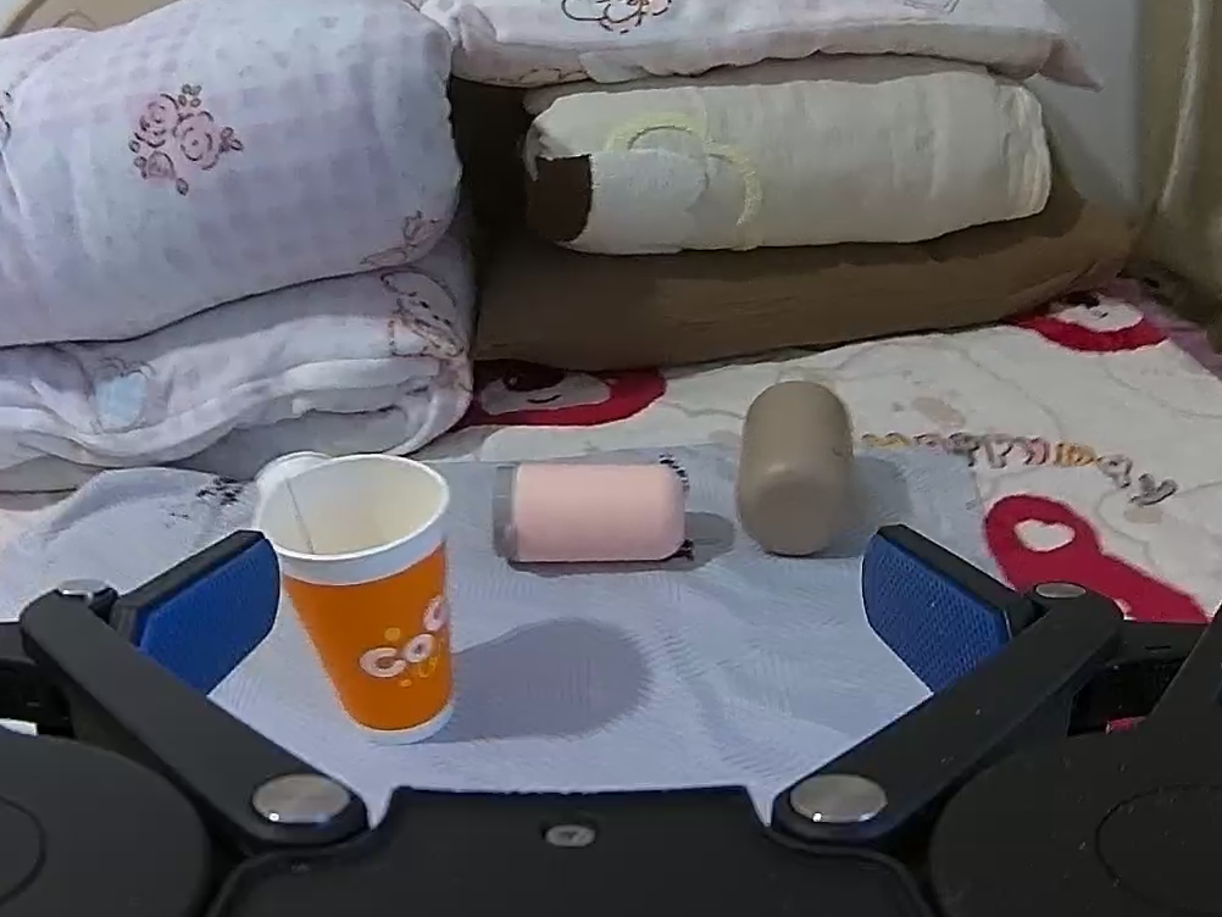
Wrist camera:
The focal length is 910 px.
Would it be wrong to deny that the pink cup @ x=594, y=513 is to the right of the brown cup @ x=793, y=468, from the camera's perspective?
No.

When swapping the brown cup @ x=793, y=468 and the pink cup @ x=594, y=513, which object travels toward the right of the frame: the brown cup @ x=793, y=468 or the pink cup @ x=594, y=513?
The pink cup.

